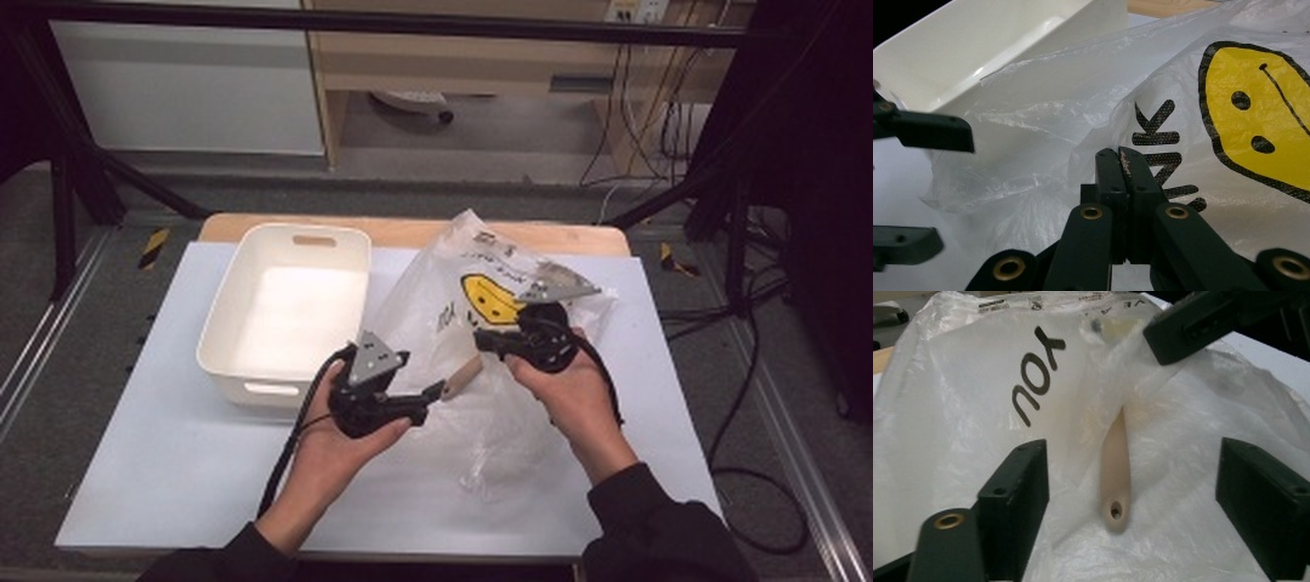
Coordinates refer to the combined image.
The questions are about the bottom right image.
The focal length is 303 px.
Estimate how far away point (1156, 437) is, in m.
0.268
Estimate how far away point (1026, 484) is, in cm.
7.8
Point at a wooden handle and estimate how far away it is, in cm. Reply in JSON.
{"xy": [1115, 478], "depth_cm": 22.5}
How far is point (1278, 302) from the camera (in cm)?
12.8
